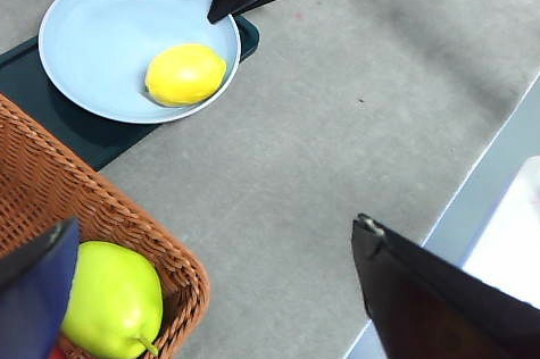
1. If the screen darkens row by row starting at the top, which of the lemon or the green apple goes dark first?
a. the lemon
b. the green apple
a. the lemon
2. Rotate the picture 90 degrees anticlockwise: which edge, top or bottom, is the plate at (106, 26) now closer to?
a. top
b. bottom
b. bottom
